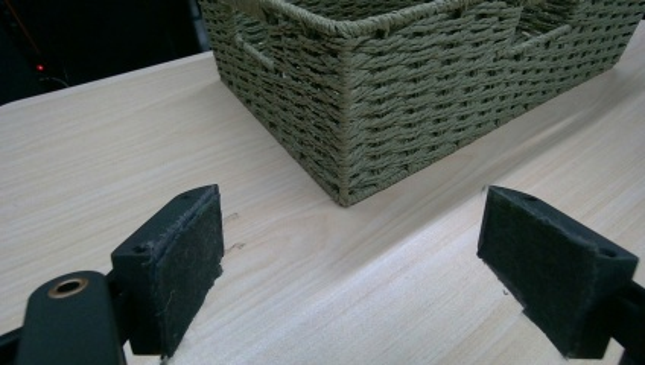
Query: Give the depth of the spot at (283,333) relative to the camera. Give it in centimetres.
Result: 17.3 cm
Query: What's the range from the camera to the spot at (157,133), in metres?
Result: 0.315 m
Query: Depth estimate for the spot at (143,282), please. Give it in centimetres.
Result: 6.3 cm
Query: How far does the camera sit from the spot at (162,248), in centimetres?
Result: 6.6 cm
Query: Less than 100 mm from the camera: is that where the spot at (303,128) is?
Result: Nope
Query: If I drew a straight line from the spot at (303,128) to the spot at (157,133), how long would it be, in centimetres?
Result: 16.3 cm
